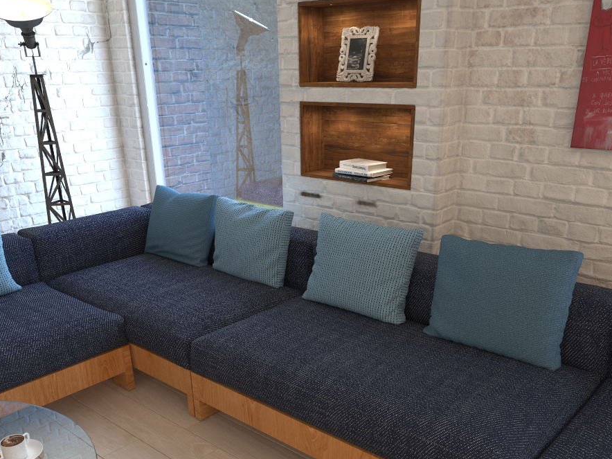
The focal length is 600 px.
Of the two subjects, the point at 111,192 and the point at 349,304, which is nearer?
the point at 349,304

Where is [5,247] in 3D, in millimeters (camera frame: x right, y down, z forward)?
(-1539, 95, 3119)

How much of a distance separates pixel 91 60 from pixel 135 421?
9.28 feet

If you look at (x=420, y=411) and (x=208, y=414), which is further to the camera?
(x=208, y=414)

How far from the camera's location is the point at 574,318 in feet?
7.13

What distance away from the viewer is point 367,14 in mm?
3084

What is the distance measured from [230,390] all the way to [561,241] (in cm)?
155

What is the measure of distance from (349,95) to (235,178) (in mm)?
1287

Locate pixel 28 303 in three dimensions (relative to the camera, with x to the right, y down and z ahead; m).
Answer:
(-1.32, 0.35, 2.85)

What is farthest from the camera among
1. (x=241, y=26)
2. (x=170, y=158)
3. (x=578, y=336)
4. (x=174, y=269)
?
(x=170, y=158)

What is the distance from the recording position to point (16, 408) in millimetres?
1926

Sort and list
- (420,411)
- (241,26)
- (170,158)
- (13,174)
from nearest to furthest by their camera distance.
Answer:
(420,411), (241,26), (13,174), (170,158)

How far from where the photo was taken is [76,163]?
4442 millimetres

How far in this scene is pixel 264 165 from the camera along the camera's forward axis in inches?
153

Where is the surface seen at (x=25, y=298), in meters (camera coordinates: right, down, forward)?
(-1.36, 0.33, 2.93)

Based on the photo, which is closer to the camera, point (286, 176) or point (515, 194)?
point (515, 194)

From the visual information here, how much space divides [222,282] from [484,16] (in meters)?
1.68

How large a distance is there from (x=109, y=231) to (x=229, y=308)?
3.77 feet

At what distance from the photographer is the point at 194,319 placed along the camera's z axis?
2641 millimetres

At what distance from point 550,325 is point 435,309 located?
456 millimetres

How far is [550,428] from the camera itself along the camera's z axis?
5.97 ft

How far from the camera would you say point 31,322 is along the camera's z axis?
8.60 feet

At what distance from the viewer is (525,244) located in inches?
108
